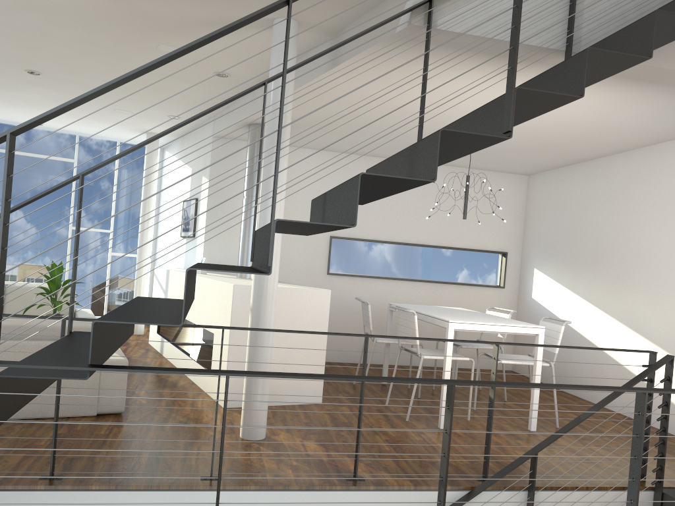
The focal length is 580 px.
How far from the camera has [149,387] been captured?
4391 mm

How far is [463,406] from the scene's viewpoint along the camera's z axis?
4.61m

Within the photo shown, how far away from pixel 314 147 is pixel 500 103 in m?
4.13

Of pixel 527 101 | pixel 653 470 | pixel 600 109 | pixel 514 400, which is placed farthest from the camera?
pixel 514 400

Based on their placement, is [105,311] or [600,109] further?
[105,311]

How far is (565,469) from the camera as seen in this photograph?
327 cm

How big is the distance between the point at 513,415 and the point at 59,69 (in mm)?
4473

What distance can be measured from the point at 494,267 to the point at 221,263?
9.93 ft

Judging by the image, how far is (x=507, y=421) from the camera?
423 centimetres

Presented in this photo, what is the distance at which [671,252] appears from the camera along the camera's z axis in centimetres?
441

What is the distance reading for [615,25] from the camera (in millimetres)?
2977

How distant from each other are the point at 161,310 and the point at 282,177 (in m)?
1.49

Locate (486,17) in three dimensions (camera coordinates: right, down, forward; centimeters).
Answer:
(72, -122, 283)

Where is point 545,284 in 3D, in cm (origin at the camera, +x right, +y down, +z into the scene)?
(215, 17, 604)

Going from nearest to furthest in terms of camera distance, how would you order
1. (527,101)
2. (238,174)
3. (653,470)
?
(527,101)
(653,470)
(238,174)

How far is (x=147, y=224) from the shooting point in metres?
6.94

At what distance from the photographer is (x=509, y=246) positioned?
21.4 feet

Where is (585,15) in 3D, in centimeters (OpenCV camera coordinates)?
(125, -127, 294)

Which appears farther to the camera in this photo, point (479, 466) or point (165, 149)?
point (165, 149)

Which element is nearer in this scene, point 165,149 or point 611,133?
point 611,133

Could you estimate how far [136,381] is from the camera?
4.55 metres

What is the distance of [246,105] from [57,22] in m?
1.63

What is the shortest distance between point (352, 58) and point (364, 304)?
2191 mm
